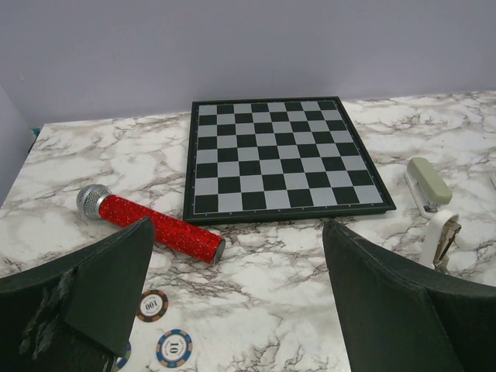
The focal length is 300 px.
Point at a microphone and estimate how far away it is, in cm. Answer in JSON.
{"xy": [97, 203], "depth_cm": 42.9}
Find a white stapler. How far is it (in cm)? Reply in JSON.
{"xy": [431, 194], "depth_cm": 44.0}
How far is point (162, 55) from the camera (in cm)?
57.2
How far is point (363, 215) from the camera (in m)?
0.464
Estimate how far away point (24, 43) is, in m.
0.526
